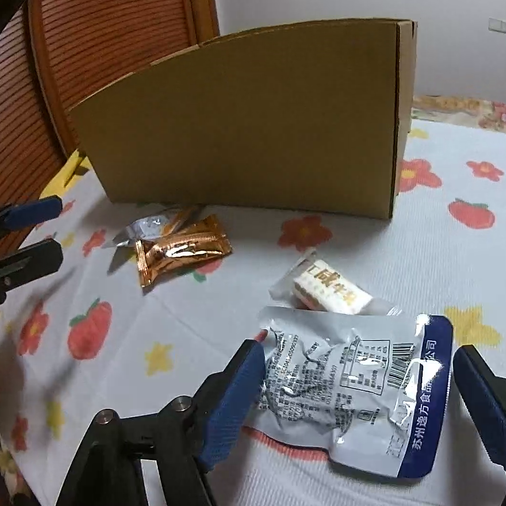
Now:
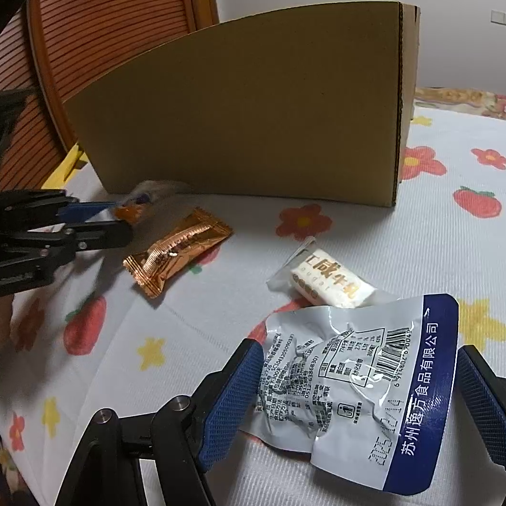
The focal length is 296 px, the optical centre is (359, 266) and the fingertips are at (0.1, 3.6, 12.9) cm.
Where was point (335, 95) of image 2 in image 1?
[335, 113]
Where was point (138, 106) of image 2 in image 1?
[143, 117]
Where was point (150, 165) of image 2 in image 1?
[154, 175]
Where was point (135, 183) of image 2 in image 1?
[139, 192]
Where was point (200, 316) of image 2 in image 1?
[206, 323]
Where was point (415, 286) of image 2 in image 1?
[410, 296]
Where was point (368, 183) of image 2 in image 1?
[366, 197]
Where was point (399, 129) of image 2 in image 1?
[396, 144]
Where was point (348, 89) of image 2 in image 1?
[347, 108]
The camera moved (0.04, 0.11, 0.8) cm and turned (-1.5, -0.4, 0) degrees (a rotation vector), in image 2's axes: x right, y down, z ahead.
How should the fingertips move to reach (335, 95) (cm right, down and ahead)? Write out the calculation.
Same point in image 1: (335, 113)
Lens distortion: too large to triangulate
Depth by eye ~ 12.8 cm
Right of the camera ~ -1.2 cm
Down from the camera ~ -8.5 cm
Offset = (right, down, depth) - fingertips = (-1.2, -8.5, 12.8) - (0.1, 3.6, 12.9) = (-1.3, -12.1, -0.1) cm
Would closing now pinch that exact spot? no
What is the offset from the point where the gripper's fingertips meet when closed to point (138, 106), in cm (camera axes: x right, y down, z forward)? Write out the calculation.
Same point in image 1: (143, 117)
Lens distortion: too large to triangulate
Depth by eye ~ 13.8 cm
Right of the camera ~ -15.3 cm
Down from the camera ~ -11.2 cm
Offset = (right, down, depth) - fingertips = (-15.3, -11.2, 13.8) - (0.1, 3.6, 12.9) = (-15.4, -14.8, 0.9) cm
Would closing now pinch that exact spot? no
